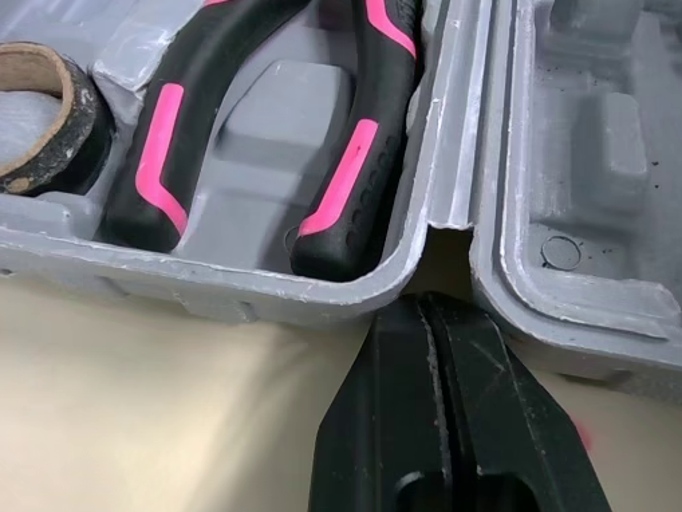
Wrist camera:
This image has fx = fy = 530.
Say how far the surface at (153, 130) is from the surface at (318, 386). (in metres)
0.055 metres

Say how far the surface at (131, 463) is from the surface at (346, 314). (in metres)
0.044 metres

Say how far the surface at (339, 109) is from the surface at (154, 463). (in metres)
0.075 metres

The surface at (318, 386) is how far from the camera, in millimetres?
93 millimetres

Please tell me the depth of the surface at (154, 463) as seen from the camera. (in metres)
0.089 metres

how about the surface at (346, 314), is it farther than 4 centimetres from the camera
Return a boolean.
true

